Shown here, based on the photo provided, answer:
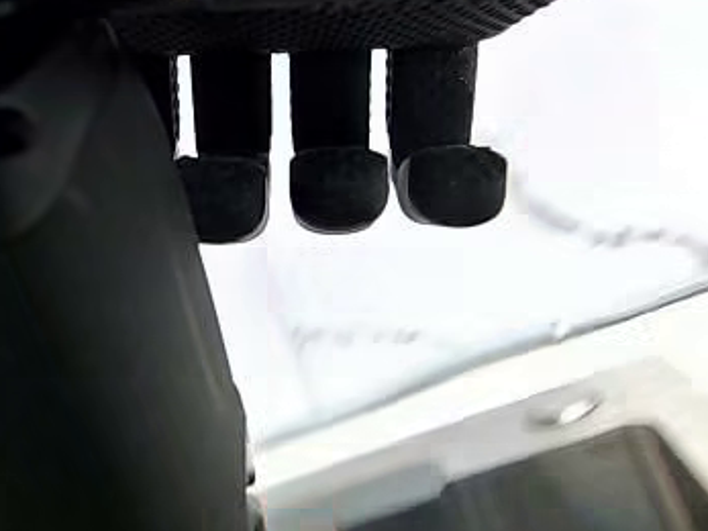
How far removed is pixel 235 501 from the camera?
7.2cm

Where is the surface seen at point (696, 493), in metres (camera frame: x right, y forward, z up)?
(0.109, 0.219, -0.073)

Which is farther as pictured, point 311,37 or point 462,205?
point 462,205

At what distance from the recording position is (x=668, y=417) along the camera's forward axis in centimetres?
25.7

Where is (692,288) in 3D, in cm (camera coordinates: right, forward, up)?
(19.2, 38.1, -1.2)

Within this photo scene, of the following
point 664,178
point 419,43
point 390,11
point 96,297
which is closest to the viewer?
point 96,297

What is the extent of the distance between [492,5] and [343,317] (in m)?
0.350

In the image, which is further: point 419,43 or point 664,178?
point 664,178

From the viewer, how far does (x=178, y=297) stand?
6.0cm

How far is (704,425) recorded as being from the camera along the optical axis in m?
0.252

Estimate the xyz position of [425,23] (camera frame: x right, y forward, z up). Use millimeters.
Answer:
(10, 85, 34)

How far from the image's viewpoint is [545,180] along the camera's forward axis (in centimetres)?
38.9

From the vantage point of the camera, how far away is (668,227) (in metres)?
0.380

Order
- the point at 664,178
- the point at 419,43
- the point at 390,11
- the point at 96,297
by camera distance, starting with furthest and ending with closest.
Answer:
the point at 664,178
the point at 419,43
the point at 390,11
the point at 96,297

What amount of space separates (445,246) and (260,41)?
32.8 centimetres

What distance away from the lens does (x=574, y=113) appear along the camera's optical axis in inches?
15.11

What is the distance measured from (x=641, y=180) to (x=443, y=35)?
0.323m

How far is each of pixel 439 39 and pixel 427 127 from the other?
0.076 ft

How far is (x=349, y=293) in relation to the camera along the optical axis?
41.5cm

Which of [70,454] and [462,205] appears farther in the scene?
[462,205]

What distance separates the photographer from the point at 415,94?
0.121 metres

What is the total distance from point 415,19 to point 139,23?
0.036 meters

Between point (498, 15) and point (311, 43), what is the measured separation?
26 millimetres
